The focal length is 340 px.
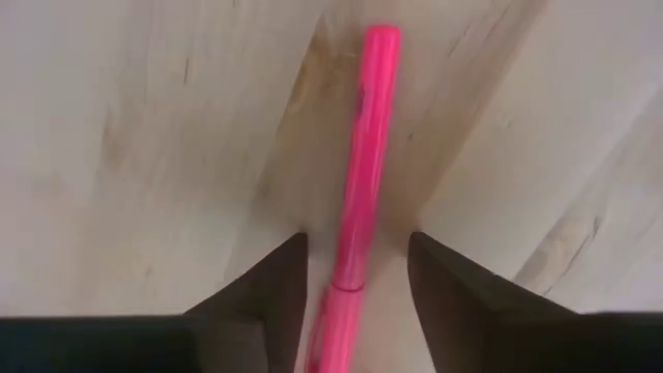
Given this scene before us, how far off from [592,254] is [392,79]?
0.305 ft

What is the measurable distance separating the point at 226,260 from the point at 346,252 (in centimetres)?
4.1

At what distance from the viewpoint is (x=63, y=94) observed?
0.301 ft

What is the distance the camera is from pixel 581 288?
118 mm

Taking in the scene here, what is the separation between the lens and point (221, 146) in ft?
0.319

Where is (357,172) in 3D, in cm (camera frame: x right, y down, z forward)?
(0.8, -0.5, 9.6)

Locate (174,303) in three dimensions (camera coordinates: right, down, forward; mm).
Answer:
(-55, 41, 119)

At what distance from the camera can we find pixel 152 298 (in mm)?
118

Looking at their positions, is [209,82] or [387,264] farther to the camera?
[387,264]

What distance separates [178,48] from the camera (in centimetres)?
8.7

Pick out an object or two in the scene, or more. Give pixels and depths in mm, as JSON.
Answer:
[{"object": "pink marker", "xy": [361, 155], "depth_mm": 94}]

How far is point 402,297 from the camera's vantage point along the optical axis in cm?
11.9

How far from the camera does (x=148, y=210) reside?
105 mm

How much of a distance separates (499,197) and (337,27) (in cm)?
7.0

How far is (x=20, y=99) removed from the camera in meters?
0.092

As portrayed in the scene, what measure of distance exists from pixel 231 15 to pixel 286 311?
0.239 feet

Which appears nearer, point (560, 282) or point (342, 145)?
point (342, 145)

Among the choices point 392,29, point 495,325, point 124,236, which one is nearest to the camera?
point 495,325
